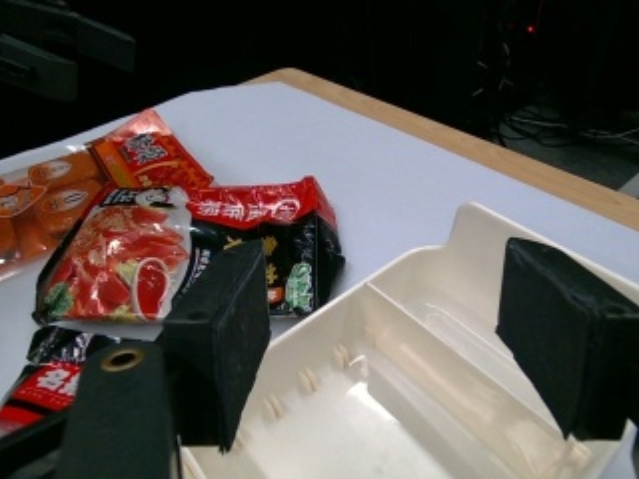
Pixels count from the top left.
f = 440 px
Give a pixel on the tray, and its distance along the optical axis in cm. (470,240), 25.2 cm
